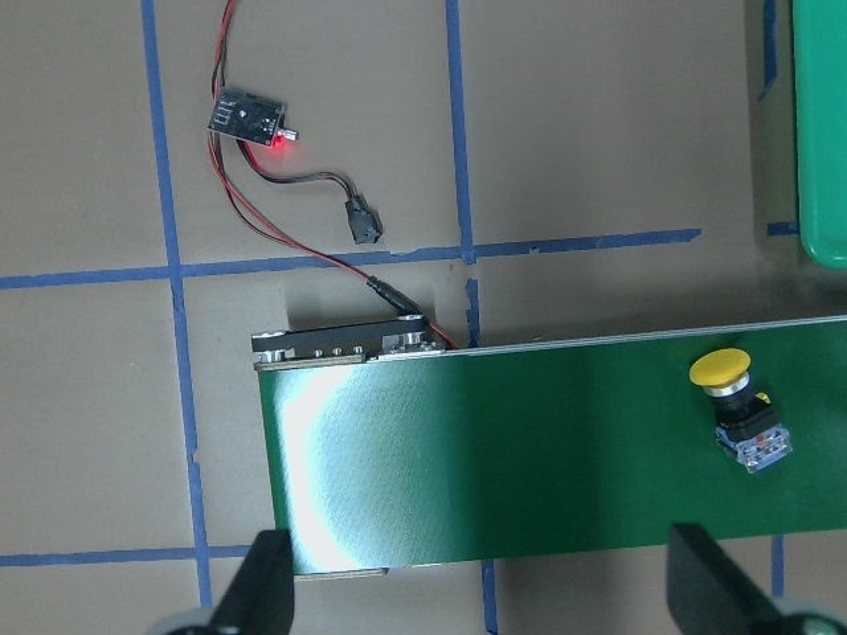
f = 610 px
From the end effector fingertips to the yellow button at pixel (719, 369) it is 31.9 cm.
